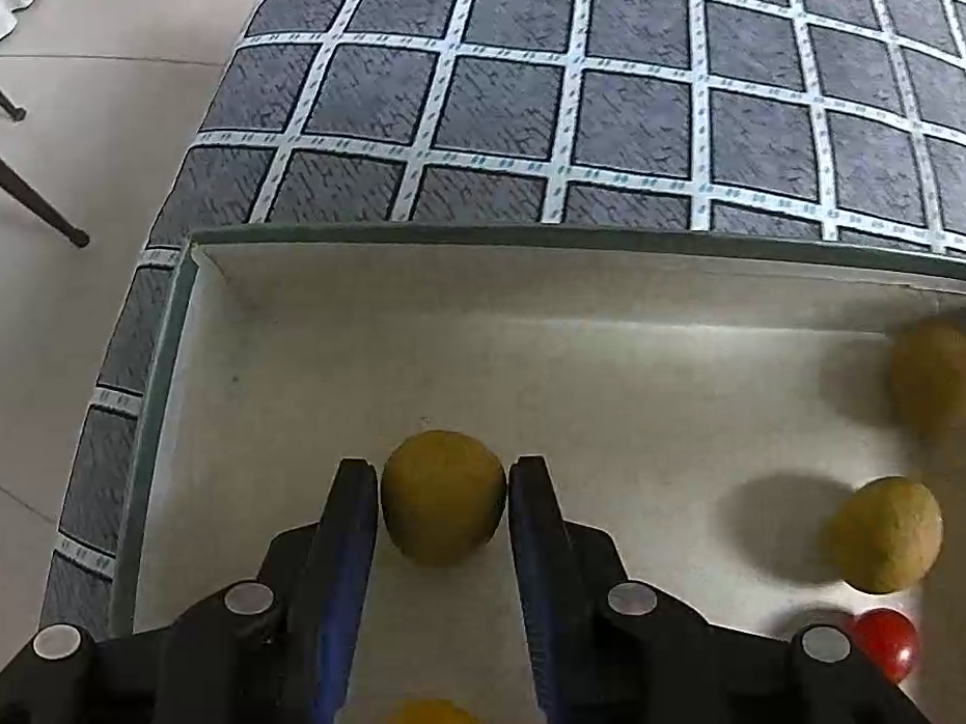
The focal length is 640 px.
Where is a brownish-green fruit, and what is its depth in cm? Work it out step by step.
Pixel: (445, 481)
Endpoints: (443, 430), (443, 564)
Span in pixels = 564 − 430 = 134 px
Real span ≈ 2.6 cm
Depth = focal length × real span / span in pixels = 640 × 2.6 / 134 = 12.4 cm
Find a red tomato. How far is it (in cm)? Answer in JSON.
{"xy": [889, 640], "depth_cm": 9.6}
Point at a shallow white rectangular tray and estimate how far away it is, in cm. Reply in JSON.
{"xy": [698, 397], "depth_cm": 13.9}
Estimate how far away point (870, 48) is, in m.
0.18
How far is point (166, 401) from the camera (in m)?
0.12
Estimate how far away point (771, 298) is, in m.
0.13
